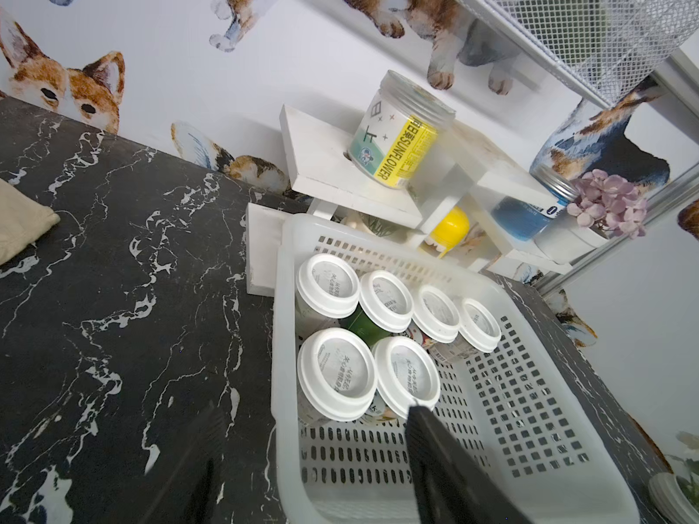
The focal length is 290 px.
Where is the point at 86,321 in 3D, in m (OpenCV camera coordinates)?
(-0.232, 0.049, 0.236)

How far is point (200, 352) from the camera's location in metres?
0.27

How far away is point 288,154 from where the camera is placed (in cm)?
28.8

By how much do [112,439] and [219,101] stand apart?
1.347 ft

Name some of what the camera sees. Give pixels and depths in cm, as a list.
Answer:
- white lattice basket (280,318): 21.9 cm

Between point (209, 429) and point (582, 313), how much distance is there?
3.010ft

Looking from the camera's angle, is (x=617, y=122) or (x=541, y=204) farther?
(x=617, y=122)

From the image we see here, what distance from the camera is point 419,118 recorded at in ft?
0.95

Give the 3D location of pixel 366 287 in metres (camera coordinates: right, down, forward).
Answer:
(0.017, 0.026, 0.327)

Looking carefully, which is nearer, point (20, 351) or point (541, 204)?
point (20, 351)

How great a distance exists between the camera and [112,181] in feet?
1.12

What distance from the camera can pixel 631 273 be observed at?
2.333ft

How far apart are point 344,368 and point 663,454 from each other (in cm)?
74.7

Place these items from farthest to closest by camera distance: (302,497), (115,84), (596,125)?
1. (596,125)
2. (115,84)
3. (302,497)

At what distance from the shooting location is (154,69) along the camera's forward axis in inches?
14.73

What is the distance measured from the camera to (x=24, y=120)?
32.7 centimetres

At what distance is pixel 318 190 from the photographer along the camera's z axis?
26.8 cm

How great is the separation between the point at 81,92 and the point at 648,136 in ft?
3.09
